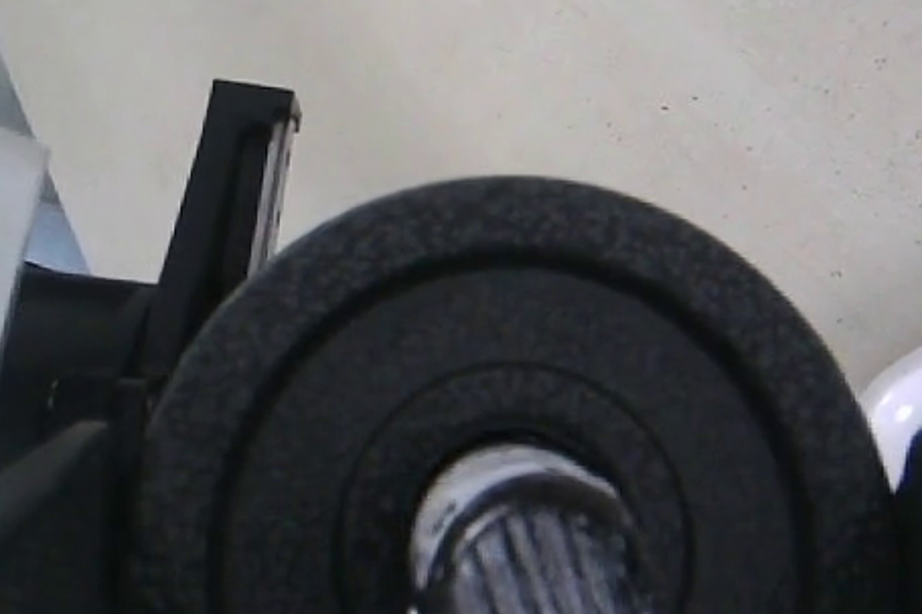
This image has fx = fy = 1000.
How far apart are the fingertips and the black disc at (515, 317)? Answer: about 2.7 cm
